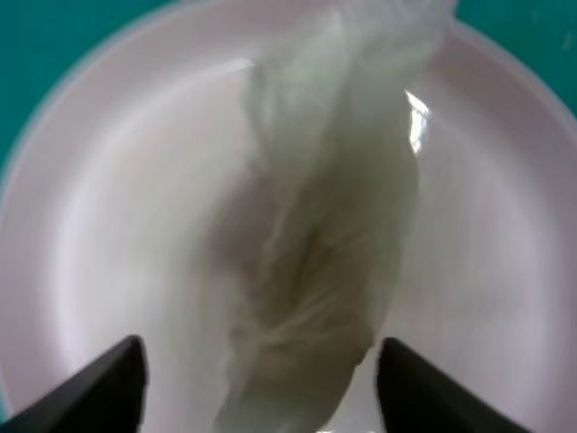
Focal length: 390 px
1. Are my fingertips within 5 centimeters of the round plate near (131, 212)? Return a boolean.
false
